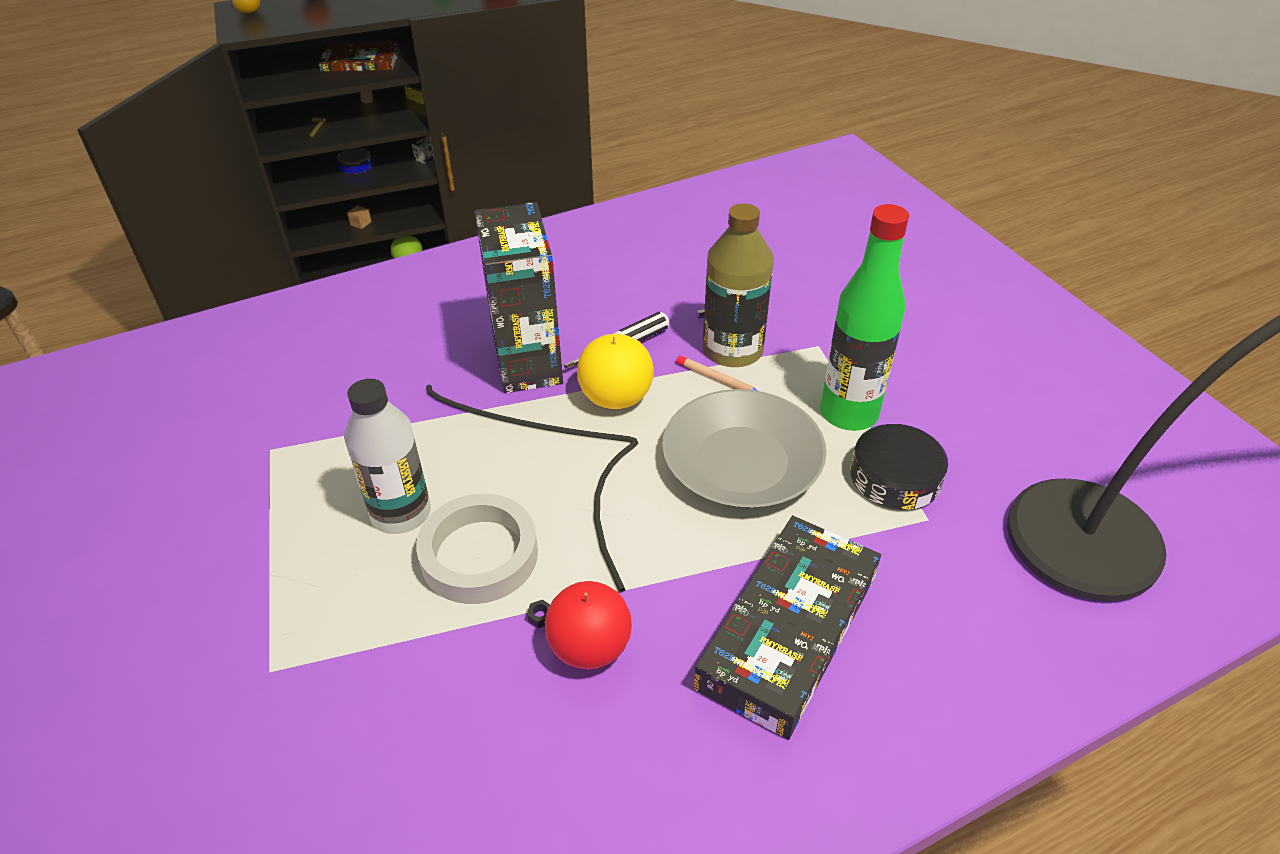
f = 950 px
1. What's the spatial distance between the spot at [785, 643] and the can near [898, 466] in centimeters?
22.2 centimetres
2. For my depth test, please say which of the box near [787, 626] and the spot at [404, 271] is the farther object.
The spot at [404, 271]
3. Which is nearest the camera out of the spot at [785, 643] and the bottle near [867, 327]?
The spot at [785, 643]
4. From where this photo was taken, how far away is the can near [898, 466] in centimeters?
86.1 centimetres
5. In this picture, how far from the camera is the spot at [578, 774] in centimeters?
69.5 centimetres
